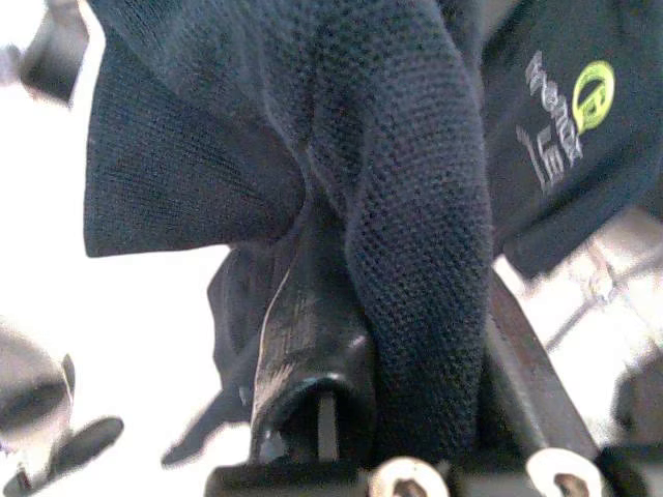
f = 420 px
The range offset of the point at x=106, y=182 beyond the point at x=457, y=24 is 36 mm.
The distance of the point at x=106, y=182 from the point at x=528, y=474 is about 102 mm.
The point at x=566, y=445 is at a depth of 67 mm.
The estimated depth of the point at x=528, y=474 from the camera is 63 mm.
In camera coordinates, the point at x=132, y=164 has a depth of 96 mm.
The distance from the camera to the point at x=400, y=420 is 60 mm.
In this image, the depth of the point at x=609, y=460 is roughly 64 mm.
